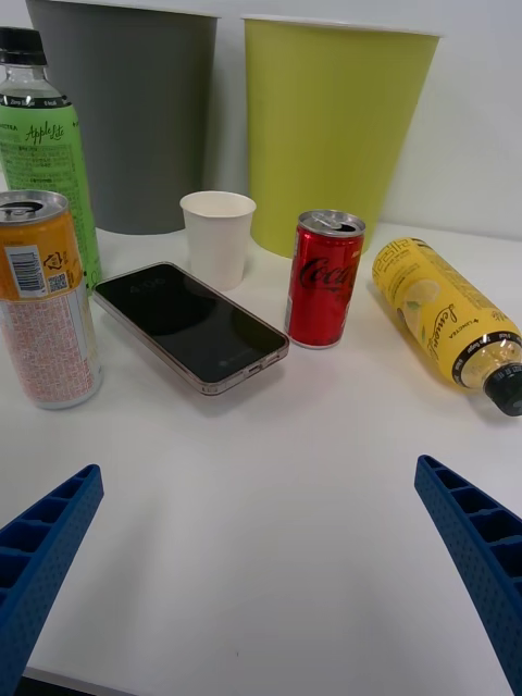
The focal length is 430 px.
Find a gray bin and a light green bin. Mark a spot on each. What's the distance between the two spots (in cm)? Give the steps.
Gray bin: at (126, 114), depth ≈ 43.7 cm
Light green bin: at (331, 131), depth ≈ 41.2 cm
Difference across the image ≈ 20.9 cm
Depth difference = 43.7 − 41.2 = 2.5 cm
Total distance = √(difference across the image² + depth difference²) = √(20.9² + 2.5²) = 21.0 cm
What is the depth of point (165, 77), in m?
0.428
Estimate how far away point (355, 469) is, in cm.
26.9
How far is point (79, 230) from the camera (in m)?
0.369
